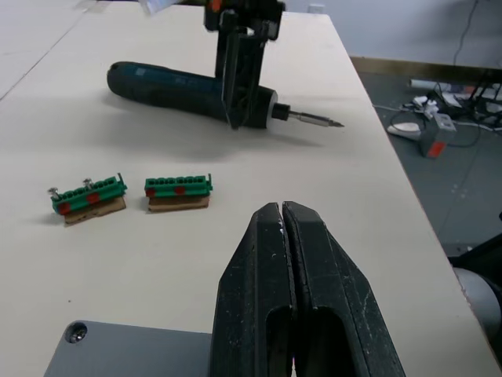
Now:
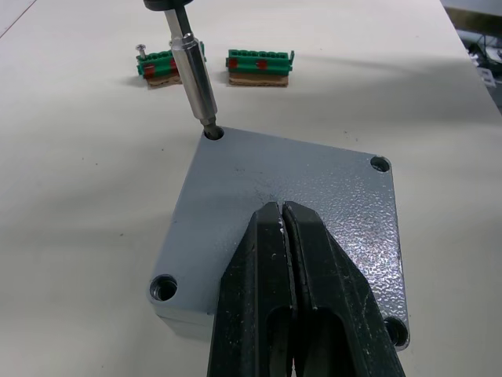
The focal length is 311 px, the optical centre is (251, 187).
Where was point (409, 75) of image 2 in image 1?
[336, 175]
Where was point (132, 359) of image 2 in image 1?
out of view
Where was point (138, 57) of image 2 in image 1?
[52, 198]
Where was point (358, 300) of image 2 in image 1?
on the gripper
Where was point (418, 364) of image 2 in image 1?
out of view
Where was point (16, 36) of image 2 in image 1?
out of view
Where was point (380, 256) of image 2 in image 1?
out of view
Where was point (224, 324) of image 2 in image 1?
on the gripper
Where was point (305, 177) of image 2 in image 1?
out of view
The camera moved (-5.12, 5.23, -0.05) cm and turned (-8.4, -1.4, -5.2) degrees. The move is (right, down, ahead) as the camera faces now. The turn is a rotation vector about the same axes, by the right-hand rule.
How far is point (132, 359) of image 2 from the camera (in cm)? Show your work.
In image 1: out of view, so can't triangulate
Depth ≈ 11.7 cm
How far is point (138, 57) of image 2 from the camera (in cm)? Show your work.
In image 1: (52, 198)
Lens distortion: small
Corrected for the turn = (52, 198) rotated by (8.4, 1.4, 5.2) degrees = (63, 135)
Shift in y = 135 − 57 = 78 px
Pixels from centre = 135 − 187 = -52 px
Depth = (focal length × move down − pixels from centre × move ahead) / shift = (311 × 5.23 − (-52) × (-0.05)) / 78 = (1626.53 − 2.6) / 78 = 1623.93 / 78 = 20.8 cm
